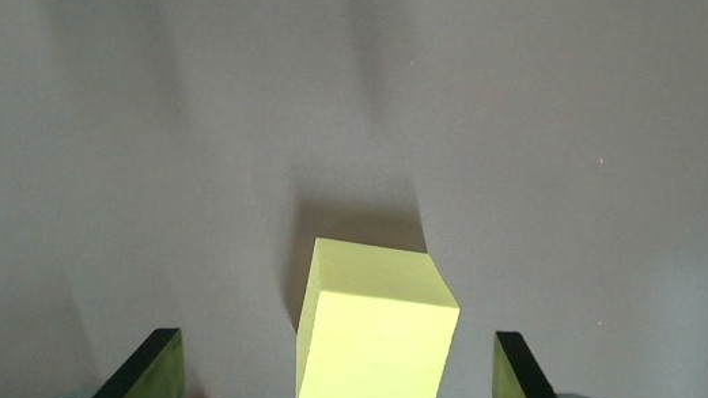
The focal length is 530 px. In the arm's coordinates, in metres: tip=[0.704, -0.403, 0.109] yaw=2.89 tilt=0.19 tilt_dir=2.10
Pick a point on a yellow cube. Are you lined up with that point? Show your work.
Yellow cube: pixel (381, 311)
Where the gripper would land: (325, 268)
Error right in the image ≈ 0.022 m
Error up in the image ≈ -0.015 m
Image right, in the arm's axes = (cos(yaw), sin(yaw)) = (cos(2.89), sin(2.89)) = (-0.969, 0.249)
Image up, in the arm's axes = (-sin(yaw), cos(yaw)) = (-0.249, -0.969)
Move = error right × image right + error up × image up = 0.022 × (-0.969, 0.249) + (-0.015) × (-0.249, -0.969) = (-0.018, 0.020) m
Goal = tip + move = (0.704, -0.403) + (-0.018, 0.020) = (0.686, -0.383) m
Length of the move = √((-0.018)² + 0.020²) = 0.027 m
Lined up (within 0.02 m)? 0.027 ≥ 0.02, so no
